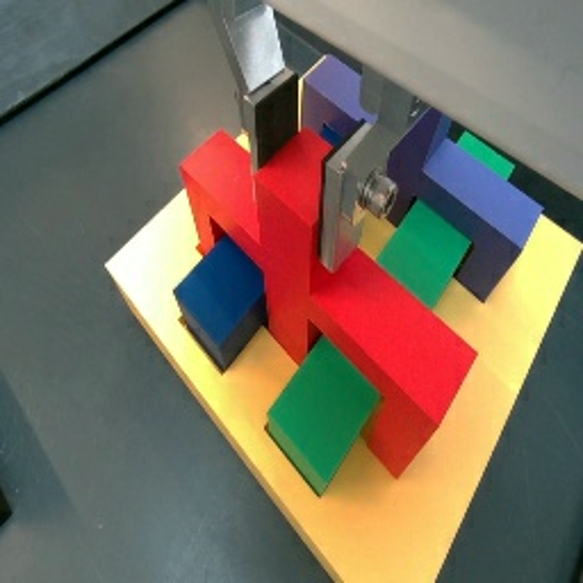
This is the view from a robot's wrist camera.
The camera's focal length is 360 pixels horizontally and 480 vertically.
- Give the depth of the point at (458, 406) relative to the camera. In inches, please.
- 7.8 inches
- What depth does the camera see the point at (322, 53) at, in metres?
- 0.402 metres
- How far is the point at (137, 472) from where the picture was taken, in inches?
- 9.2 inches
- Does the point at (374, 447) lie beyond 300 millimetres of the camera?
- no
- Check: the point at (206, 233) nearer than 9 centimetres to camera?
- no
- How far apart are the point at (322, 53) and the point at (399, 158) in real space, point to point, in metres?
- 0.235 metres
